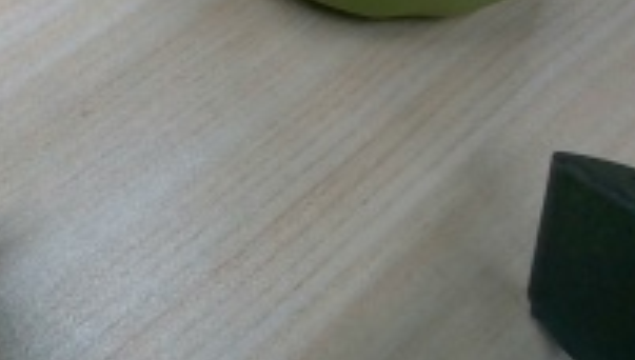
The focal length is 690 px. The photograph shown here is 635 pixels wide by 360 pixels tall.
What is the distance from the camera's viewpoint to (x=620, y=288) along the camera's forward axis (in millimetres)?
82

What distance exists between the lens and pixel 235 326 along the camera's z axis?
0.100 meters

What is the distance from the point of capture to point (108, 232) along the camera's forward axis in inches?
4.02

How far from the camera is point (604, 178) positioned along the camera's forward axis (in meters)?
0.085

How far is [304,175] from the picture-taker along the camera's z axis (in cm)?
11.2

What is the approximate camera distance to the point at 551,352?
107 millimetres

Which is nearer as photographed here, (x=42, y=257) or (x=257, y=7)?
(x=42, y=257)

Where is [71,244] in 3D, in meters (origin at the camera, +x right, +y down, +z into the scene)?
(-0.037, 0.010, 0.100)

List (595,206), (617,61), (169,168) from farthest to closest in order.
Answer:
(617,61) → (169,168) → (595,206)

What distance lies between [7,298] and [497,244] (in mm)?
75

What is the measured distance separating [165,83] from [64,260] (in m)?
0.035

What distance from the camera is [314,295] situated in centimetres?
10.4

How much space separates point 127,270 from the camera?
100mm

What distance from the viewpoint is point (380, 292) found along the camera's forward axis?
4.18 inches

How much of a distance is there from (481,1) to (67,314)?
85mm

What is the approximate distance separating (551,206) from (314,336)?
36 millimetres

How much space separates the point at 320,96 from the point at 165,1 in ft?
0.111

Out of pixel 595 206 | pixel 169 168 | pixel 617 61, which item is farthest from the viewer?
pixel 617 61

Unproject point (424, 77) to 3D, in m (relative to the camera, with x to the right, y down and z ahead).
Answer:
(0.018, -0.018, 0.124)

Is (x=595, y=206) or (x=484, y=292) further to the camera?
(x=484, y=292)

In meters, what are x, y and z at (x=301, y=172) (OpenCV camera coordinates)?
(-0.003, -0.001, 0.112)

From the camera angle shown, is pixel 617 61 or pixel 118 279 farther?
pixel 617 61
